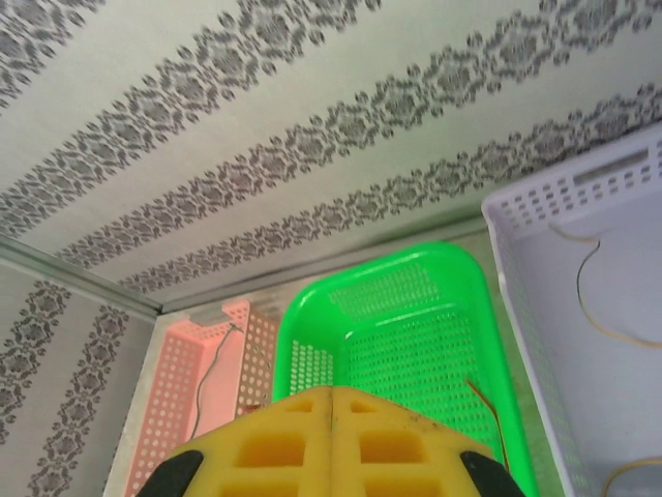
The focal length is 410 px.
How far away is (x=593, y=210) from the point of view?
0.451 metres

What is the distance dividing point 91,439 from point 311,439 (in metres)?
0.937

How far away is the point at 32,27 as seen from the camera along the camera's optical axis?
0.384 metres

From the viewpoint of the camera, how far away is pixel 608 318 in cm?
39.8

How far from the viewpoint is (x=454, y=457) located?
0.062 m

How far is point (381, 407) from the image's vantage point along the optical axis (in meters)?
0.079

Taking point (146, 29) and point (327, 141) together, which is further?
point (327, 141)

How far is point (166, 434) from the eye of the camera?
648 mm

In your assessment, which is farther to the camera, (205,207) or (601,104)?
(205,207)

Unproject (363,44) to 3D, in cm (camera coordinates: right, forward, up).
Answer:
(3.0, 37.1, 19.2)

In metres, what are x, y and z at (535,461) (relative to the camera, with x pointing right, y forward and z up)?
(0.195, 0.384, -0.198)

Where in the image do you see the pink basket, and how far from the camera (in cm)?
[176,404], 67.9 cm

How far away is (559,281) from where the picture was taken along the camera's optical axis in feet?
1.446

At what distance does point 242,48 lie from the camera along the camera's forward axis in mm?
385

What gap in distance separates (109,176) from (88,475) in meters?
0.602

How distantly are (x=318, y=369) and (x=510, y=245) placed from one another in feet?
0.928

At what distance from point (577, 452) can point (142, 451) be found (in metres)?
0.580

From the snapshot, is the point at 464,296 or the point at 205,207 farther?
the point at 205,207

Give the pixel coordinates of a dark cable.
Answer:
(215, 356)
